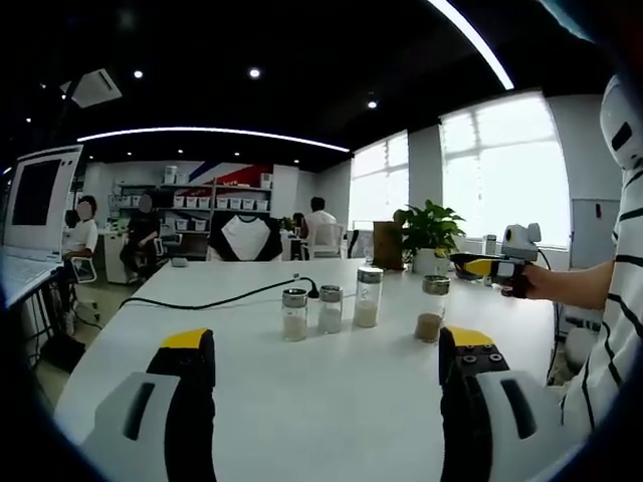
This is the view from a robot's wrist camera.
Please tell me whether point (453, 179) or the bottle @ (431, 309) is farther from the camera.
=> Of point (453, 179) and the bottle @ (431, 309), the one with the larger depth is point (453, 179).
